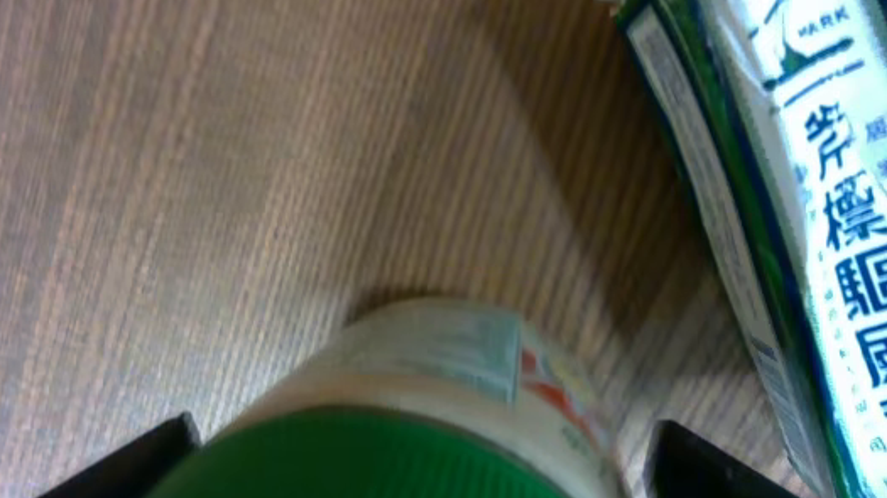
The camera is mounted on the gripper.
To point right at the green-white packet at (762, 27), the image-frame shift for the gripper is up.
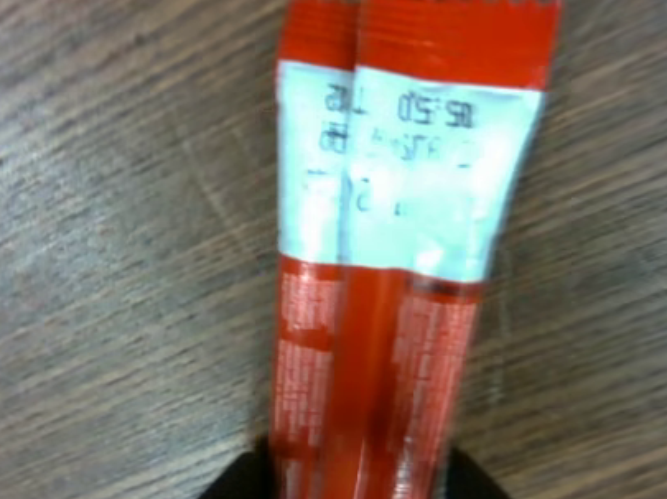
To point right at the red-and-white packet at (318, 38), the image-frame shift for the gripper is up.
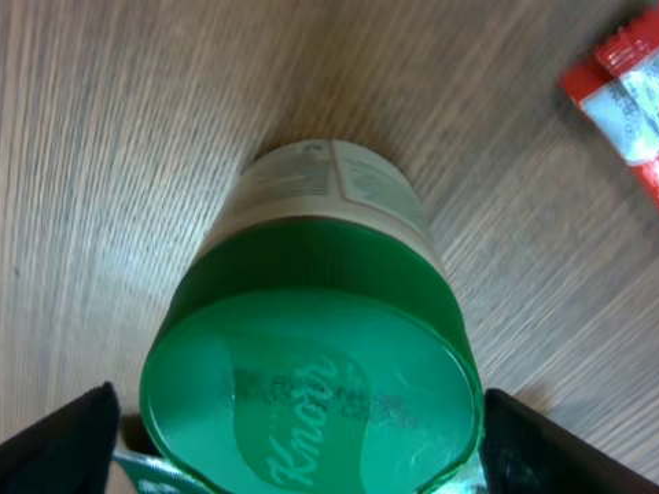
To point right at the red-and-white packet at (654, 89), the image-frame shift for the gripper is up.
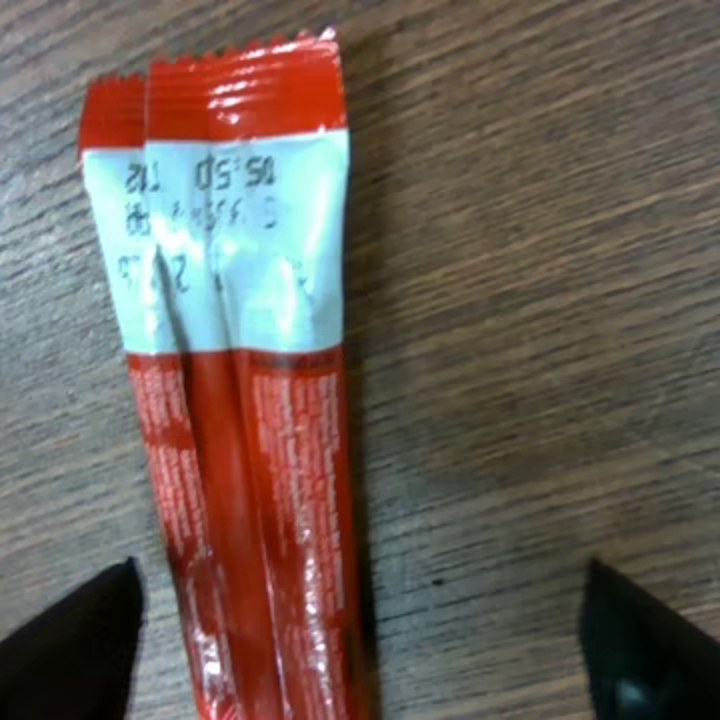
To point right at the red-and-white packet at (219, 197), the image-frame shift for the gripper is up.
